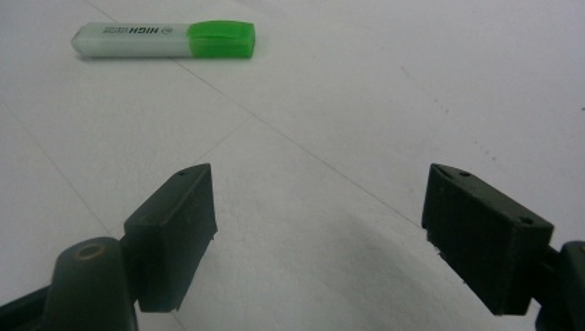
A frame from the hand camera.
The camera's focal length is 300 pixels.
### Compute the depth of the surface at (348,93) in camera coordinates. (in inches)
Roughly 7.1 inches from the viewpoint.

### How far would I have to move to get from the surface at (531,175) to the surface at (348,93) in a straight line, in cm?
Around 10.3 centimeters.

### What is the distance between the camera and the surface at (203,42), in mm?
Estimated at 190 millimeters.

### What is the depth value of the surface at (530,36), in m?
0.204 meters.

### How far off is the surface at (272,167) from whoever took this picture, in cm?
It's 15.4 centimeters away.

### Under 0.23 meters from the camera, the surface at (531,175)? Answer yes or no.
Yes.

